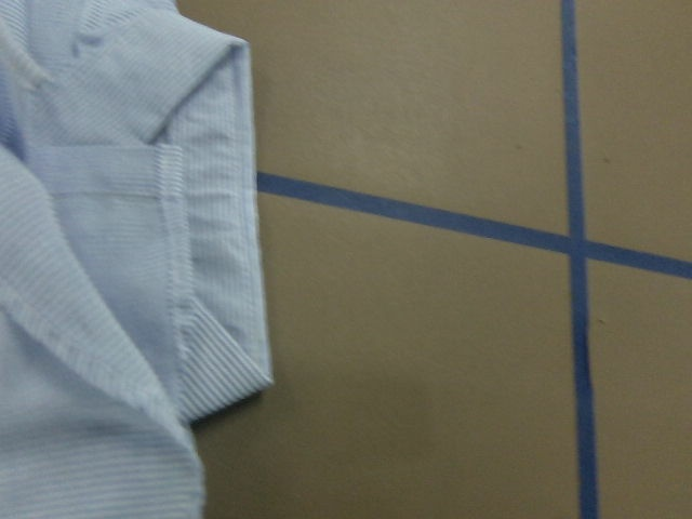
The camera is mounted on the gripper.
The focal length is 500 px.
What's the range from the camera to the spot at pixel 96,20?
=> Approx. 23.3 cm.
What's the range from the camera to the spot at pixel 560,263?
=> Approx. 25.9 cm.
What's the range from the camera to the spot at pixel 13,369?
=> Approx. 18.1 cm.
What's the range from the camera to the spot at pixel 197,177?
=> Approx. 22.0 cm.
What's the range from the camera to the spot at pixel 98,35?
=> Approx. 23.0 cm.
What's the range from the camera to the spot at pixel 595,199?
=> Approx. 27.6 cm.
